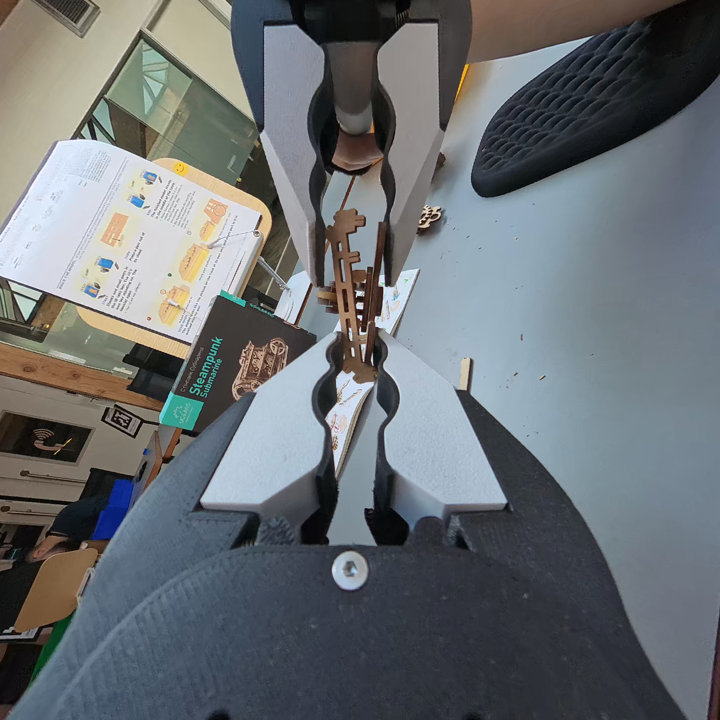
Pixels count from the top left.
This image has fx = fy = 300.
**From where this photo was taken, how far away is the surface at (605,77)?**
24.0 cm

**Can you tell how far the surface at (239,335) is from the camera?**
44.2 cm

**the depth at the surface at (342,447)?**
34.2 cm

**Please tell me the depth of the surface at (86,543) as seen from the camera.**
170.7 cm

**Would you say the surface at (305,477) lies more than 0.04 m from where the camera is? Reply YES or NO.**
YES

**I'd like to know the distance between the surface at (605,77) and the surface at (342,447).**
40.2 cm

